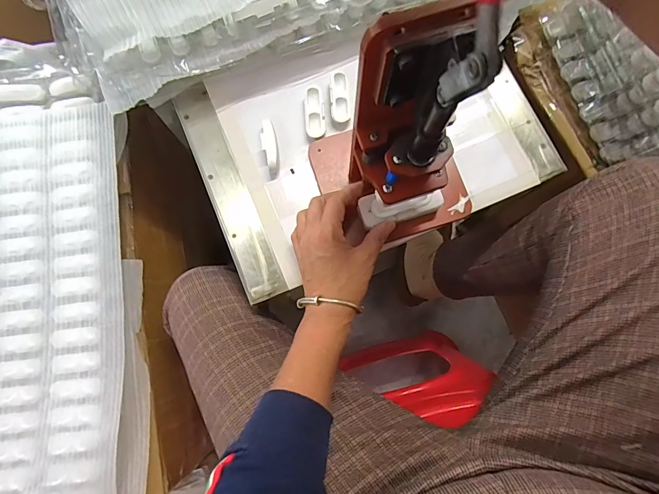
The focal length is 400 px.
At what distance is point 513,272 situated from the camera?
0.530 m

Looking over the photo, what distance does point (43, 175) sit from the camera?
0.532 metres

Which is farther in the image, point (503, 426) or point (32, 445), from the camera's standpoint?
point (32, 445)

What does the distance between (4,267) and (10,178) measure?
0.390 feet

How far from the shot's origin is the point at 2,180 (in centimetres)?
52.9

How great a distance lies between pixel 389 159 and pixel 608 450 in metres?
0.314

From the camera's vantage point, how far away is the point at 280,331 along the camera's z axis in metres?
0.465

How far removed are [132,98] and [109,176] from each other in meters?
0.126

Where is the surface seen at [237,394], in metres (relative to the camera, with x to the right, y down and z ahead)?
(-0.094, 0.152, 0.411)

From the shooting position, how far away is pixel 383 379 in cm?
92.7

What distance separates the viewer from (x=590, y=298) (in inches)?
15.52

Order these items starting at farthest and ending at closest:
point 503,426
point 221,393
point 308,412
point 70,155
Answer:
point 70,155, point 221,393, point 503,426, point 308,412

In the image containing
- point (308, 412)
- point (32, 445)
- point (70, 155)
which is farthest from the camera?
point (70, 155)

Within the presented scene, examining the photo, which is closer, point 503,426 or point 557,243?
point 503,426

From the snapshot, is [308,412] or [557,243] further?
[557,243]

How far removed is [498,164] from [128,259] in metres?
0.485

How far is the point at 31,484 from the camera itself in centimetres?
44.1

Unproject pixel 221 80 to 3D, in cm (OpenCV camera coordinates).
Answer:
(-13.6, -20.9, 50.0)

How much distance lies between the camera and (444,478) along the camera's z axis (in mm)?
328

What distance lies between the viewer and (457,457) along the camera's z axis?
1.210 ft

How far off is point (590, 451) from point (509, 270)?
9.34 inches

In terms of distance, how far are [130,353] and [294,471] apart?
1.060 ft

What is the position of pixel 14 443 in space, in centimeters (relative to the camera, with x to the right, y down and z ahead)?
(-36.6, 22.8, 46.2)
